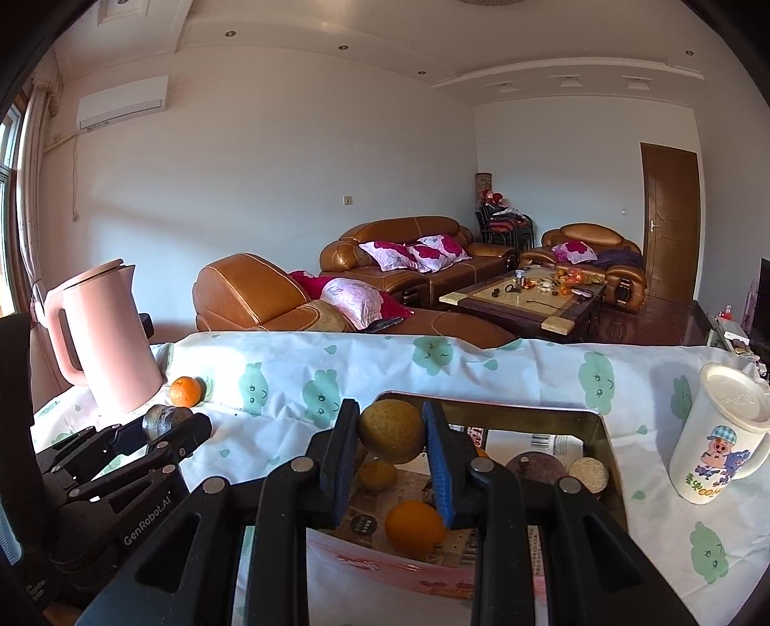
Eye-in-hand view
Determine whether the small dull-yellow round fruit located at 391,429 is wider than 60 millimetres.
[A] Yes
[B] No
B
